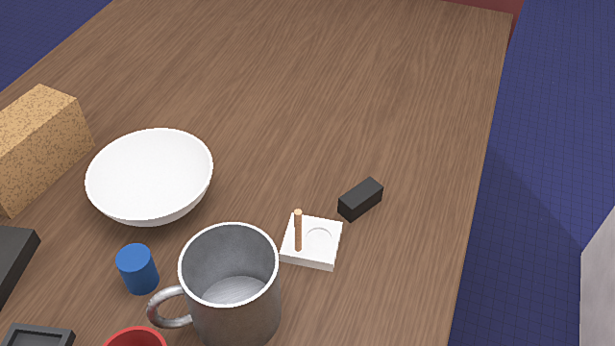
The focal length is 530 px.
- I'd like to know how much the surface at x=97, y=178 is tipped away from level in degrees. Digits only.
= 68
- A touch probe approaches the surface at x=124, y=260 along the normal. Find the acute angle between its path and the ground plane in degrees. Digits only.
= 90
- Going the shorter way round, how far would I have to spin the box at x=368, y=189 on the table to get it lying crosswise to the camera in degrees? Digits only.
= 41
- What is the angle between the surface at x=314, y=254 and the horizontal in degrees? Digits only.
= 1
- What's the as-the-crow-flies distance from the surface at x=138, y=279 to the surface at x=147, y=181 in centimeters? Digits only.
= 16.2
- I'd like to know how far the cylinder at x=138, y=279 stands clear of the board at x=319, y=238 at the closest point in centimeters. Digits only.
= 13.1
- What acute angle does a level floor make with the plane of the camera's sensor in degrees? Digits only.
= 43
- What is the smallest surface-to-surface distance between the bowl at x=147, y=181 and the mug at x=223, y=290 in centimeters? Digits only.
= 7.1
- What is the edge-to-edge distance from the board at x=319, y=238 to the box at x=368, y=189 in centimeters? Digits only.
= 1.4
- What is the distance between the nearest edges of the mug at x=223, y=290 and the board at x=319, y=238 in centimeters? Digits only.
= 3.0
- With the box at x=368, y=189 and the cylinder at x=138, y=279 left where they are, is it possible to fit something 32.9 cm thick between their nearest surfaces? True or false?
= False
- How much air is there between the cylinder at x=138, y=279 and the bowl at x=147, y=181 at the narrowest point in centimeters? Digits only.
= 2.7
